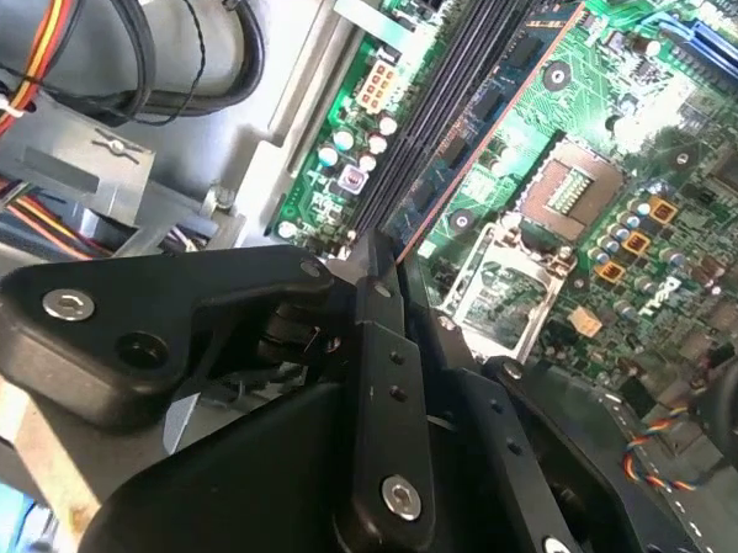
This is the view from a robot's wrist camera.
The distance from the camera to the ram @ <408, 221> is 0.154 metres.
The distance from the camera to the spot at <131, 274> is 0.080 metres.
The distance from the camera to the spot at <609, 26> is 0.200 metres.
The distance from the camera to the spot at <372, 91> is 0.199 metres.
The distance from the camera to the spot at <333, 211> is 0.233 metres.
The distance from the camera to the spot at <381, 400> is 0.078 metres.
